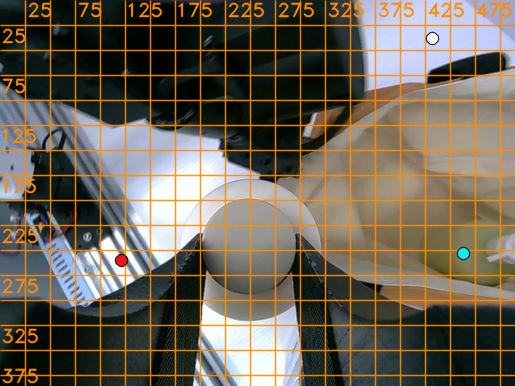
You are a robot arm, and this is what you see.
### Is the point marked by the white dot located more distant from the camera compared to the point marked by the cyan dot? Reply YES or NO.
YES

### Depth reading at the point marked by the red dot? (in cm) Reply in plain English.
Roughly 52.0 centimeters from the viewpoint.

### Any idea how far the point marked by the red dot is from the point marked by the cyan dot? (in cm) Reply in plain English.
Roughly 49.2 centimeters.

